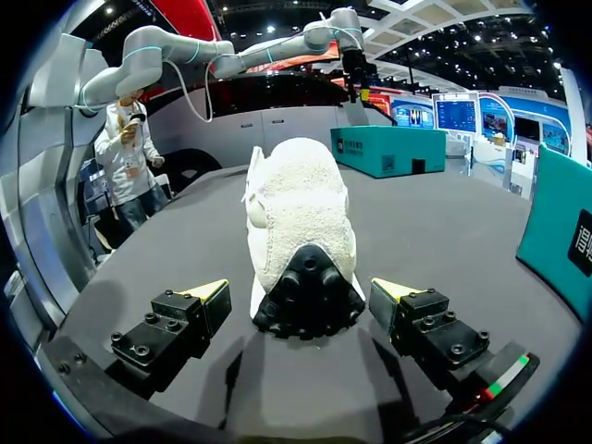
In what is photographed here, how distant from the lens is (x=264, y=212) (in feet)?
0.34

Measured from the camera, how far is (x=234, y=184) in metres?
0.61

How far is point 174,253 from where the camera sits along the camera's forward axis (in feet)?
0.80

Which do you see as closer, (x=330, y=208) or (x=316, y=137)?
(x=330, y=208)

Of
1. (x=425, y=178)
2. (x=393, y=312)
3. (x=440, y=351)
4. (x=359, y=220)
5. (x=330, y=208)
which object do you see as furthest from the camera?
(x=425, y=178)

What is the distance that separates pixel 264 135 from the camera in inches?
95.38

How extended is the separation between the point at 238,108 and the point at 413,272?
2716mm

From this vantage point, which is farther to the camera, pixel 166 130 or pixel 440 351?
pixel 166 130

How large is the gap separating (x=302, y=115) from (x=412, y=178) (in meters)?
2.33

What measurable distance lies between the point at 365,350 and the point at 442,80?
8.71m

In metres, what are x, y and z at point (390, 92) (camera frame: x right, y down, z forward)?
(2.957, -3.953, 5.041)

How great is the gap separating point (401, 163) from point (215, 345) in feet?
1.83

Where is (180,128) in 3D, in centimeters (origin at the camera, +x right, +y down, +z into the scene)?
(-161.1, -114.2, 211.2)

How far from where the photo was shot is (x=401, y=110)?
521.3 cm

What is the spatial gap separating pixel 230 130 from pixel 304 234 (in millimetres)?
2623

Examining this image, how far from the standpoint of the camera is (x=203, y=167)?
2.38 m

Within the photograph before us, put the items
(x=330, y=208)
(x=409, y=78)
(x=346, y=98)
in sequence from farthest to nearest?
1. (x=409, y=78)
2. (x=346, y=98)
3. (x=330, y=208)

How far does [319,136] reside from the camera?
2569 millimetres

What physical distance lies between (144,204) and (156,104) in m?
2.08

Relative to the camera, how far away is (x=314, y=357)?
10.6 cm

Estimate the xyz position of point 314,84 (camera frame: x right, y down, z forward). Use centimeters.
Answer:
(20.5, -180.7, 234.1)

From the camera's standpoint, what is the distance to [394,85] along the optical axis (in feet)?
16.19

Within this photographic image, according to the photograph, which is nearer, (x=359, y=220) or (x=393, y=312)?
(x=393, y=312)
